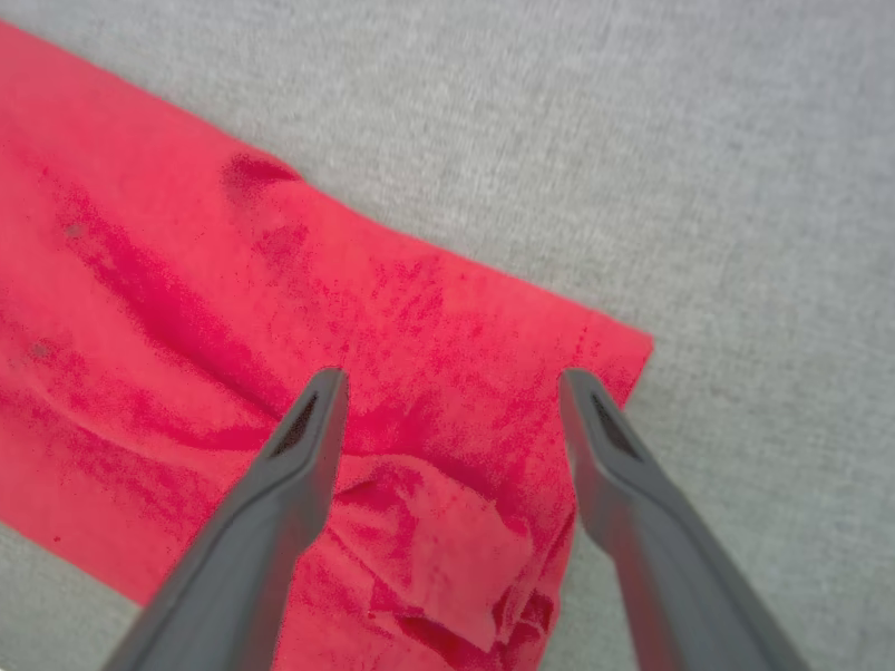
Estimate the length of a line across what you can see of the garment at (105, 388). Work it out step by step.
True size: about 13.9 cm
Edge pixels: (32, 539), (228, 136)
Size in the image = sqrt((228 - 32)^2 + (539 - 136)^2) = 448 px
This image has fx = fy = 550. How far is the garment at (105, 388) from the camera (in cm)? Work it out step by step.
Distance = focal length * true size / size in the image = 550 * 13.9 / 448 = 17.1 cm
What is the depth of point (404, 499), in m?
0.144
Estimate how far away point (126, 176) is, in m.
0.167
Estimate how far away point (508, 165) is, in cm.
16.0
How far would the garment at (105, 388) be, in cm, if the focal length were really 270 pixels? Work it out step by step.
Distance = focal length * true size / size in the image = 270 * 13.9 / 448 = 8.4 cm
